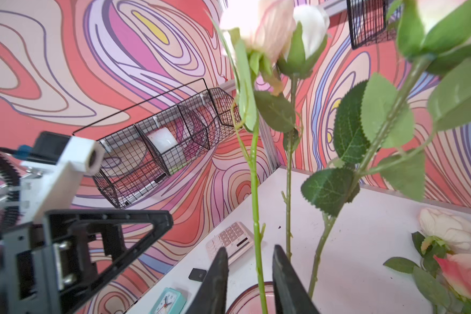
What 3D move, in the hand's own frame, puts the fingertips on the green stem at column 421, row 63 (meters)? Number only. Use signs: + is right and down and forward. +0.098, -0.084, +0.047
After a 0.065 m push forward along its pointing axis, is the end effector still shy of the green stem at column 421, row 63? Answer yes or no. No.
